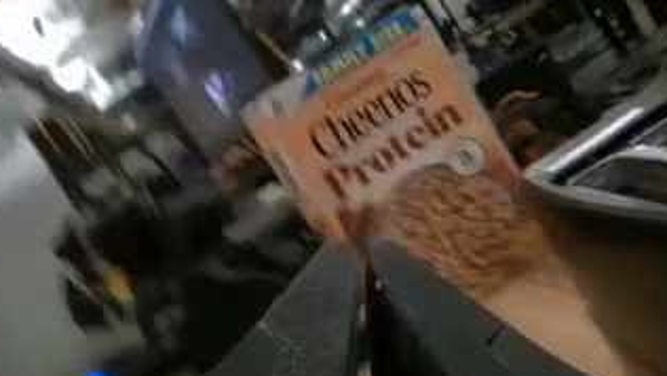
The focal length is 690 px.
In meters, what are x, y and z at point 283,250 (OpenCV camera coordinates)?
(-0.046, 0.055, 0.616)

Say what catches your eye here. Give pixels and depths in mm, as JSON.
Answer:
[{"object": "cereal box", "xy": [412, 176], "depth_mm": 746}]

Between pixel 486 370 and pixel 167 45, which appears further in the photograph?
pixel 167 45

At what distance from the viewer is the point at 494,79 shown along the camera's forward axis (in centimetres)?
433.3

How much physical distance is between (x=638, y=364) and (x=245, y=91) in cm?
101.5

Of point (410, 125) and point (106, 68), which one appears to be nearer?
point (410, 125)

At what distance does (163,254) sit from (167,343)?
0.10 m

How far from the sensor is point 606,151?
42.7cm

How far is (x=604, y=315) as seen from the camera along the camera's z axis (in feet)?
1.35

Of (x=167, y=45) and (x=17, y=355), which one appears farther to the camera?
(x=17, y=355)

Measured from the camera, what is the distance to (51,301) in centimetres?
533.5

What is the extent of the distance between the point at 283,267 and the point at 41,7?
4.46m

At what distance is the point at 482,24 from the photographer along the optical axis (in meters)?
5.22

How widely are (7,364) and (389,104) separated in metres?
5.49

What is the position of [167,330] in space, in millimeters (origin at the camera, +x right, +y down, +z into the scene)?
(-133, 113, 546)

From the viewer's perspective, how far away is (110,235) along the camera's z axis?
61.7cm

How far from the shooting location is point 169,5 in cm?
135.2

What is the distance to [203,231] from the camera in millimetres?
606
